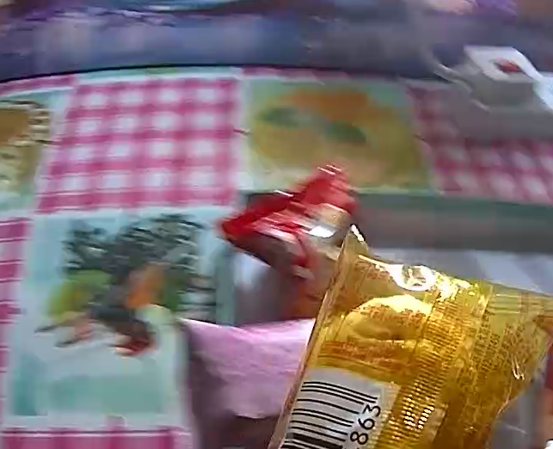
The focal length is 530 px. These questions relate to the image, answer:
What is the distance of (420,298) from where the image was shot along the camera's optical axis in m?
0.123

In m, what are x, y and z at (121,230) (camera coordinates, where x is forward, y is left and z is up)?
(0.289, 0.087, -0.001)

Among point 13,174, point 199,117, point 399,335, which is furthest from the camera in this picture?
point 199,117

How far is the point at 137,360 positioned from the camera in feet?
0.796

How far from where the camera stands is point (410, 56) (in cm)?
38.4

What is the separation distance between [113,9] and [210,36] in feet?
0.248

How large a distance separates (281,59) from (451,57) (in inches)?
5.13

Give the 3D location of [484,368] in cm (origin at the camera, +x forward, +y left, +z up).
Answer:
(10.7, -4.6, -3.1)

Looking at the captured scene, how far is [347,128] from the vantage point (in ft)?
1.149

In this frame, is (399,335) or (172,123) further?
(172,123)

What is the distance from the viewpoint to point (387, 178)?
12.78 inches

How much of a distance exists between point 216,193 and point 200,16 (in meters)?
0.145

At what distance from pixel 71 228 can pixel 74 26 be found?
168 mm

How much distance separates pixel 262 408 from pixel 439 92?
31.1cm

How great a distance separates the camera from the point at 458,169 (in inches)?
13.21

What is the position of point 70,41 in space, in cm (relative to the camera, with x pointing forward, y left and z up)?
(36.3, 15.7, 14.2)

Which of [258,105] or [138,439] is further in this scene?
[258,105]

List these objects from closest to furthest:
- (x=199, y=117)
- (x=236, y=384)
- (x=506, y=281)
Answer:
(x=236, y=384), (x=506, y=281), (x=199, y=117)

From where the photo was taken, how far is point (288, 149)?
0.334 meters

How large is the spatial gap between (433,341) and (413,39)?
0.321 m

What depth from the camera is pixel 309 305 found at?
0.231 metres

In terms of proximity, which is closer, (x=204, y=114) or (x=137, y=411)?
(x=137, y=411)

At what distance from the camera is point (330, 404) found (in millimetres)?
111
